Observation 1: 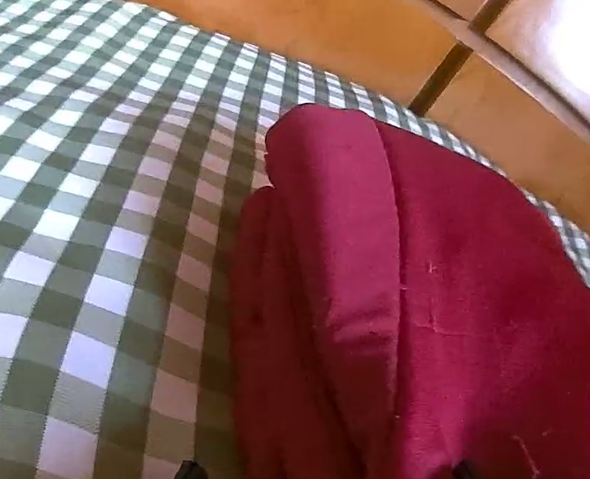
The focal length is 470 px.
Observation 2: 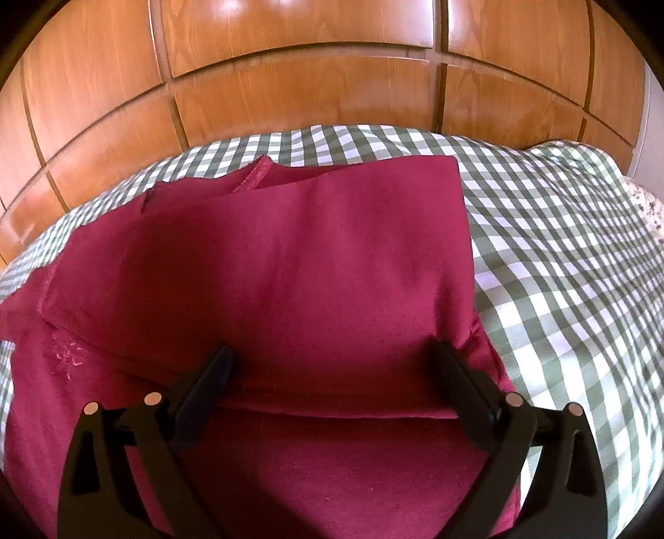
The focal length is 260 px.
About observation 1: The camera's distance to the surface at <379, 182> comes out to 15 centimetres.
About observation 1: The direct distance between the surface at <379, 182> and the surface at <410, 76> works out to 42 centimetres.
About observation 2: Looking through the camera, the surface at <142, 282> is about 14 centimetres away.
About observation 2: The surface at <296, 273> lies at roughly 13 centimetres from the camera.
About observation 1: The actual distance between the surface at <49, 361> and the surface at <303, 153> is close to 10 centimetres.
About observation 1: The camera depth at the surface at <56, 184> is 19 centimetres.
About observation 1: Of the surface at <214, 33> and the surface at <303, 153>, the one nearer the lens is the surface at <303, 153>.
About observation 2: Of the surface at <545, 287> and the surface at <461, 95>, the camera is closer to the surface at <545, 287>.
